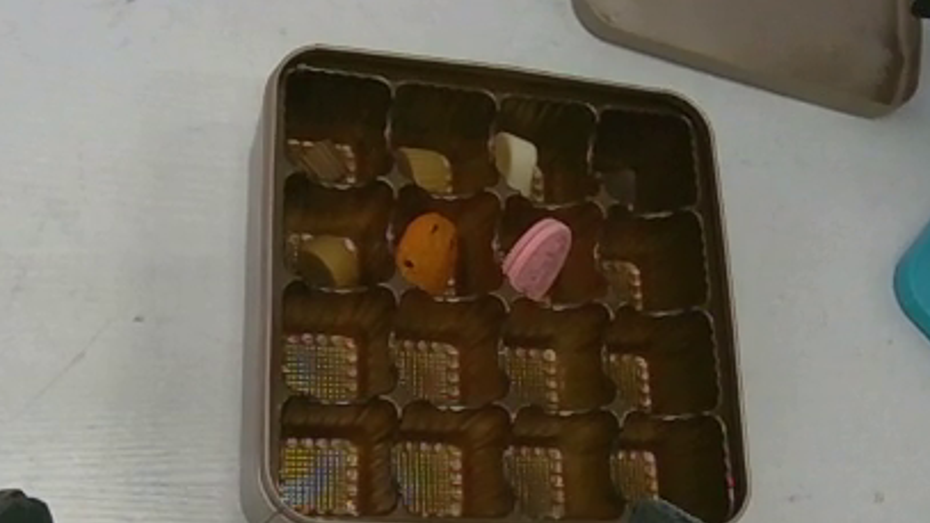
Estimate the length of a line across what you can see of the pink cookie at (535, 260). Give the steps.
True size ≈ 3.0 cm
Edge pixels: (519, 289), (558, 221)
Apparent size = sqrt((558 - 519)^2 + (289 - 221)^2) = 78 px
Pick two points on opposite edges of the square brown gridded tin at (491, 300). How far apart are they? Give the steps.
True size ≈ 18.9 cm
Edge pixels: (253, 296), (733, 306)
Apparent size = sqrt((733 - 253)^2 + (306 - 296)^2) = 480 px
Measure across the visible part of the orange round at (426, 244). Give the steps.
True size ≈ 3.0 cm
Edge pixels: (426, 213), (426, 291)
Apparent size = 291 - 213 = 78 px
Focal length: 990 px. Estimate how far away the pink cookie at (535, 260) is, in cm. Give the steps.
Distance = focal length * true size / apparent size = 990 * 3.0 / 78 = 38.1 cm
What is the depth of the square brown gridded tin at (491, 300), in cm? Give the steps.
Distance = focal length * true size / apparent size = 990 * 18.9 / 480 = 39.0 cm
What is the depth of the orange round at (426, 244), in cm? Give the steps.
Distance = focal length * true size / apparent size = 990 * 3.0 / 78 = 38.1 cm
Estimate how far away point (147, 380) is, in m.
0.38
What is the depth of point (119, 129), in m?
0.41
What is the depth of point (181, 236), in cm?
40.1
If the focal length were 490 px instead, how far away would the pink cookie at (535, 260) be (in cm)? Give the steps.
Distance = focal length * true size / apparent size = 490 * 3.0 / 78 = 18.8 cm
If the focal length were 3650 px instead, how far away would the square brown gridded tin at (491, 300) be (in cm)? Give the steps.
Distance = focal length * true size / apparent size = 3650 * 18.9 / 480 = 143.7 cm
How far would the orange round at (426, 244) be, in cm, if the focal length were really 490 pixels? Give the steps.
Distance = focal length * true size / apparent size = 490 * 3.0 / 78 = 18.8 cm
